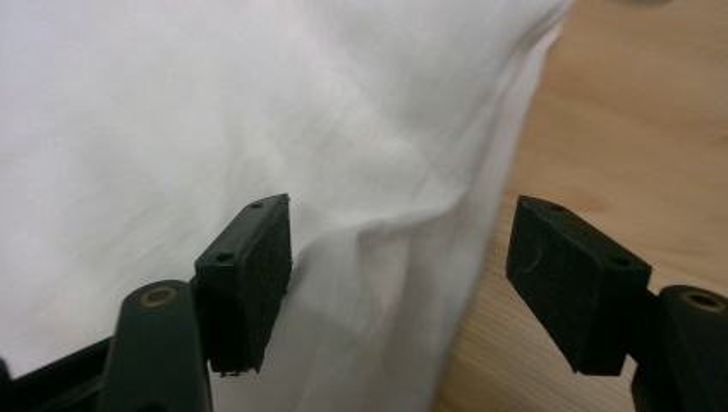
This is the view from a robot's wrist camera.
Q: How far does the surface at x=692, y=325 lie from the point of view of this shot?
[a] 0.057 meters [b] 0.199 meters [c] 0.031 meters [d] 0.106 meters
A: [a]
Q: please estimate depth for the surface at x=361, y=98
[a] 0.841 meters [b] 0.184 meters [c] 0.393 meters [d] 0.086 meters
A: [b]
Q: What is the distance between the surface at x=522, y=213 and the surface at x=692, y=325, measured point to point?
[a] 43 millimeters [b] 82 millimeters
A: [a]
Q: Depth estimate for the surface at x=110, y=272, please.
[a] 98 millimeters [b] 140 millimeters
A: [b]
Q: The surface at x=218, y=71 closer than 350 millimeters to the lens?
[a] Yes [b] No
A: [a]
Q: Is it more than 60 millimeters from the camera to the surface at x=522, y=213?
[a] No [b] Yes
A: [b]
